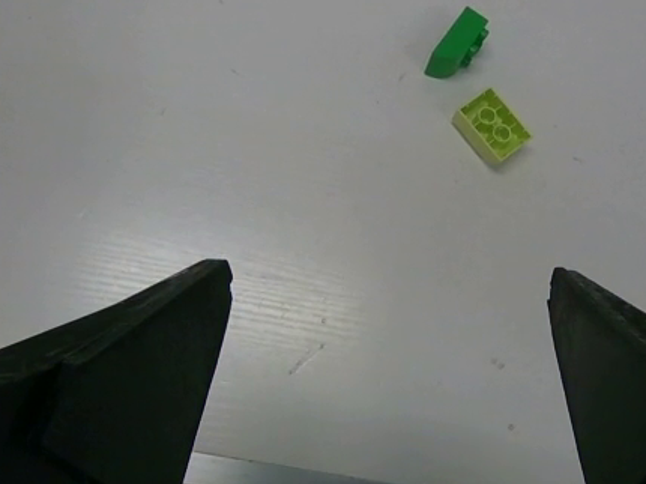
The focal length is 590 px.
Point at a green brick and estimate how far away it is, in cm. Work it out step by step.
Location: (486, 121)
Edge pixels: (469, 102), (513, 154)
Span in pixels = √((513 − 469)² + (154 − 102)²) = 68 px
Actual span ≈ 4.8 cm
Depth = focal length × actual span ÷ span in pixels = 590 × 4.8 ÷ 68 = 41.6 cm
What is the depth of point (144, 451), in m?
0.104
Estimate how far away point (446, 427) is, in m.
0.374
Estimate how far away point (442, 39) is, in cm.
40.7
